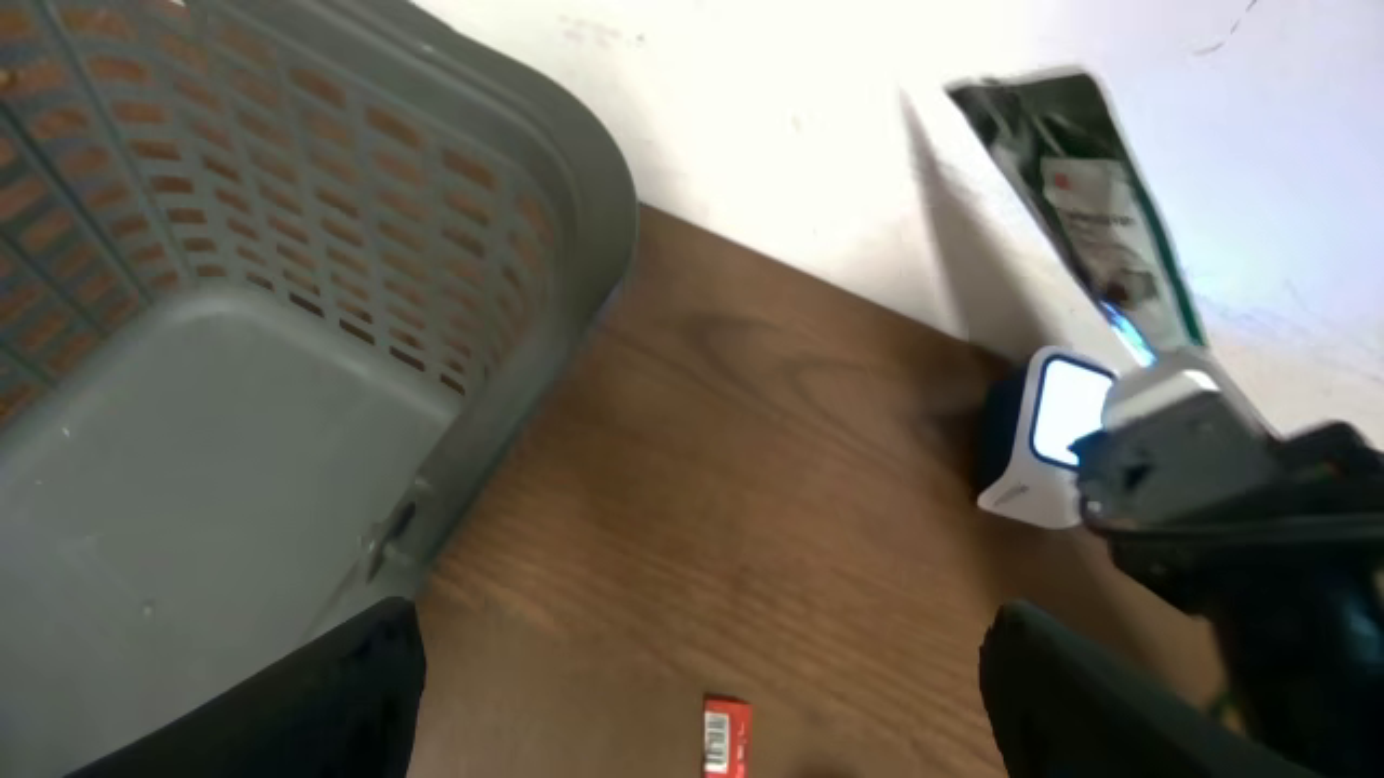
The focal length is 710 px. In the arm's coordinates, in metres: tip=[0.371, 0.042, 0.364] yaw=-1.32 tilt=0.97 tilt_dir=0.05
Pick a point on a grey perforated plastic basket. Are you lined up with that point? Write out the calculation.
Grey perforated plastic basket: pixel (318, 202)
Where the gripper would land if lowered vertically: (513, 727)
Offset right in the image ≈ -0.142 m
Offset up in the image ≈ 0.246 m
Image right, in the arm's axes = (cos(yaw), sin(yaw)) = (cos(-1.32), sin(-1.32)) = (0.248, -0.969)
Image up, in the arm's axes = (-sin(yaw), cos(yaw)) = (0.969, 0.248)
Move = offset right × image right + offset up × image up = -0.142 × (0.248, -0.969) + 0.246 × (0.969, 0.248) = (0.203, 0.199) m
New position = tip + move = (0.371, 0.042) + (0.203, 0.199) = (0.574, 0.241) m
Distance to move = √(0.203² + 0.199²) = 0.284 m
Lined up (within 0.02 m)? 0.284 ≥ 0.02, so no
